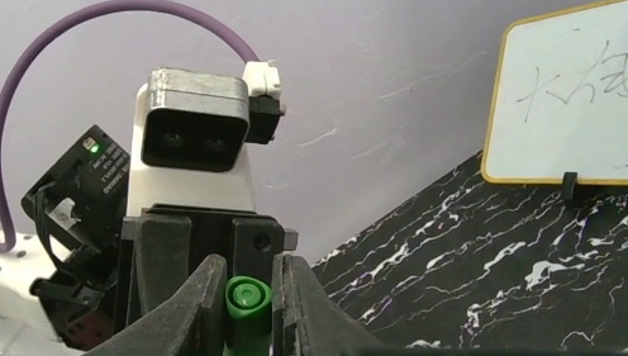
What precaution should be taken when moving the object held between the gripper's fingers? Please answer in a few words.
Keep a steady, gentle grip.
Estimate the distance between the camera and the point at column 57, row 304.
34.3 cm
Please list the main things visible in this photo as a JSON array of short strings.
["robotic gripper", "green object", "metal-cased camera or sensor", "purple cable", "black box with a green light", "whiteboard with handwriting", "black marbled surface", "pale grey surface"]
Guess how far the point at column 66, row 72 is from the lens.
66.2 cm
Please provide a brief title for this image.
Robotic Gripper Holding a Green Object
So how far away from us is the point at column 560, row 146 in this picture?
62.7 cm
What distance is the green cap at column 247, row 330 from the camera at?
12.3 cm
